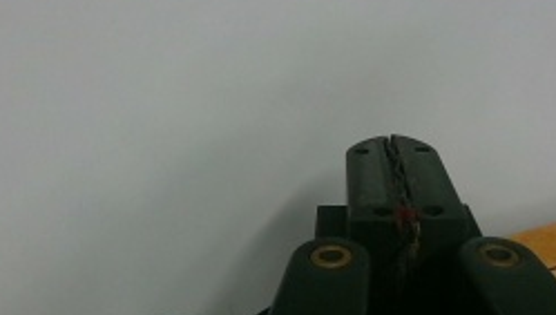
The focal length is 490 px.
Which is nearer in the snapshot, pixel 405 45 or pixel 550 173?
pixel 550 173

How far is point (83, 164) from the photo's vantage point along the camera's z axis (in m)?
0.144

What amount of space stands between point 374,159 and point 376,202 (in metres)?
0.019

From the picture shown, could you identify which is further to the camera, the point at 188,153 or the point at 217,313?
the point at 188,153

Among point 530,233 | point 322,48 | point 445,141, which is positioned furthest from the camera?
point 322,48

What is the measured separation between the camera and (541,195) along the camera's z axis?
12.0 centimetres

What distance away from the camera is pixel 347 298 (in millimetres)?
63

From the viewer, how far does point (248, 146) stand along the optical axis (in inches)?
5.48

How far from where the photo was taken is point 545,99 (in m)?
0.133

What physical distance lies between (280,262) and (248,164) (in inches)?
1.16

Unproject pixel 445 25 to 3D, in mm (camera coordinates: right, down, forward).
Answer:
(54, -42, 150)

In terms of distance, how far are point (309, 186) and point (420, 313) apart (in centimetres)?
5.8

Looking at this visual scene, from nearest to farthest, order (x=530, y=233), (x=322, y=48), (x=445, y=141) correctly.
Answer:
1. (x=530, y=233)
2. (x=445, y=141)
3. (x=322, y=48)

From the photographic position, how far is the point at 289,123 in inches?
5.55

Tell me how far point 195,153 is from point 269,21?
2.02 inches

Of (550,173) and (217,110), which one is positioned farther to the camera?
(217,110)

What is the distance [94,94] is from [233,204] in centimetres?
5.9

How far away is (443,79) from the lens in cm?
14.1

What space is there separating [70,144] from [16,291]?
42 mm

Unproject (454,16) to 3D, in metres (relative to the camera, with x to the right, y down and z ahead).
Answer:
(0.057, -0.046, 0.151)

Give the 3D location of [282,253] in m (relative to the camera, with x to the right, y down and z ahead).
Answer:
(0.001, 0.024, 0.124)

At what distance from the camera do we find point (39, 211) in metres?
0.139

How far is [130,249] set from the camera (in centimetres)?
13.0
